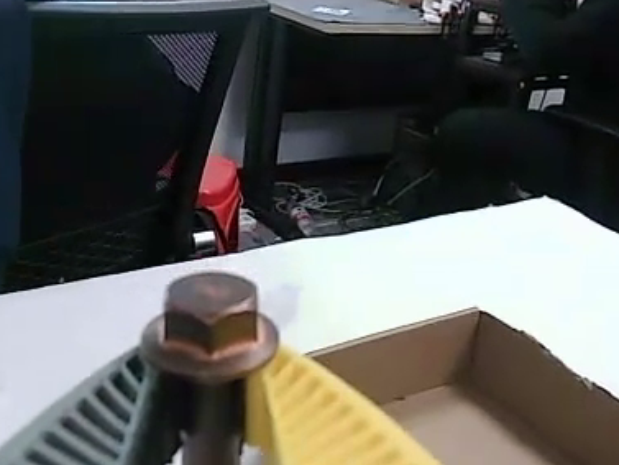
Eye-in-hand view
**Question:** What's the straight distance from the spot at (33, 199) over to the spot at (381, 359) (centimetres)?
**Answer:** about 43.9 cm

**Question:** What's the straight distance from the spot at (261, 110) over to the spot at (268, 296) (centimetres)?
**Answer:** about 175.2 cm

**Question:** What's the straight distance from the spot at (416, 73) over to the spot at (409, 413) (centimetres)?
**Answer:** about 222.6 cm

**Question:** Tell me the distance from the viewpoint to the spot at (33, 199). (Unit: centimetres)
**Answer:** about 77.6 cm

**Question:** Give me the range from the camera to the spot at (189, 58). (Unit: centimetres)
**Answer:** about 83.9 cm

